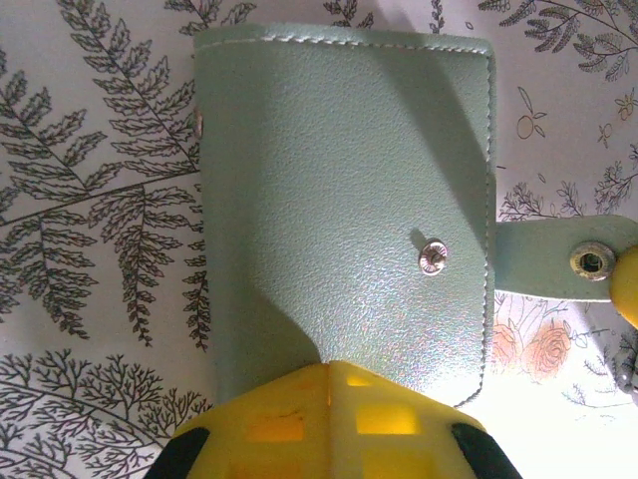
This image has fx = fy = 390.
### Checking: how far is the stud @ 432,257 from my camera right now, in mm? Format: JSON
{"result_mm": 98}

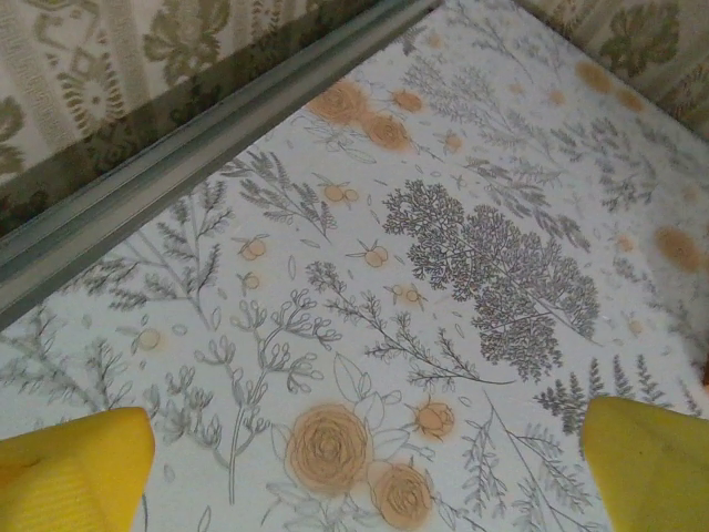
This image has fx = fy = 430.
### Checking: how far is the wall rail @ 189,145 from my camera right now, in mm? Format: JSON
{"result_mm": 254}

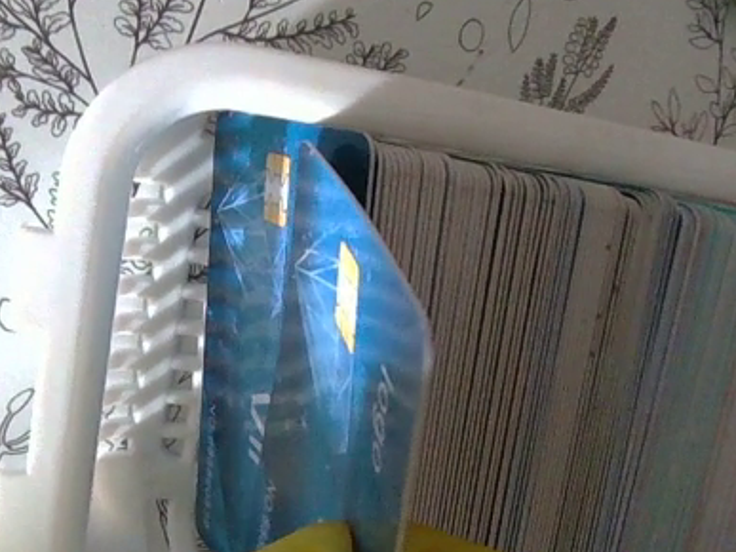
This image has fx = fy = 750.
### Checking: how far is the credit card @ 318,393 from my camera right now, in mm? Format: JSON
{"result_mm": 94}

